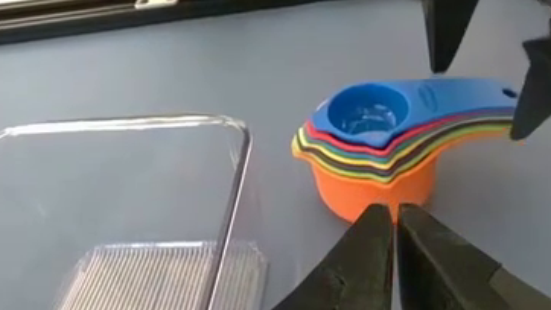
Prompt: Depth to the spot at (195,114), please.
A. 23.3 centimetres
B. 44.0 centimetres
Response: B

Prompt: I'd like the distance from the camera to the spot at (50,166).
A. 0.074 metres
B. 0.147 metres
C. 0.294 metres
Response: C

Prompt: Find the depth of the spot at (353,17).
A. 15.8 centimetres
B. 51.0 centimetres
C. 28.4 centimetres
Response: B

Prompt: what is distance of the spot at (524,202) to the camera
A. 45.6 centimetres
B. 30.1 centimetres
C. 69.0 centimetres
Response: B

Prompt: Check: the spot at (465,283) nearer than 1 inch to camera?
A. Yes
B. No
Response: B

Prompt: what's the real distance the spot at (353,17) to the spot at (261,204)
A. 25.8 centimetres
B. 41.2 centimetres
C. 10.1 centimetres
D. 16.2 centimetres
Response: A

